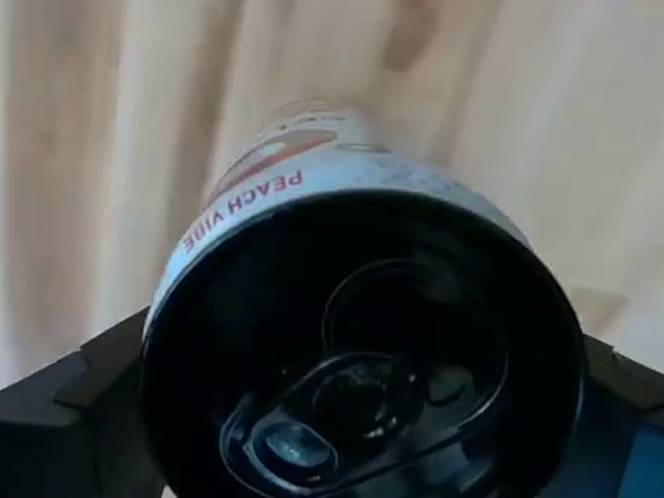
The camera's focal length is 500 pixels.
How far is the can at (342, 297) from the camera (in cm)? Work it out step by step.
Actual size ≈ 5.7 cm
Opposite edges: (153, 299), (562, 296)
Apparent size = √((562 − 153)² + (299 − 296)²) = 409 px
Depth = focal length × actual size ÷ apparent size = 500 × 5.7 ÷ 409 = 7.0 cm
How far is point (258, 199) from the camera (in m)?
0.071
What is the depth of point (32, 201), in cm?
21.8
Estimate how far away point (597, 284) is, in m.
0.240
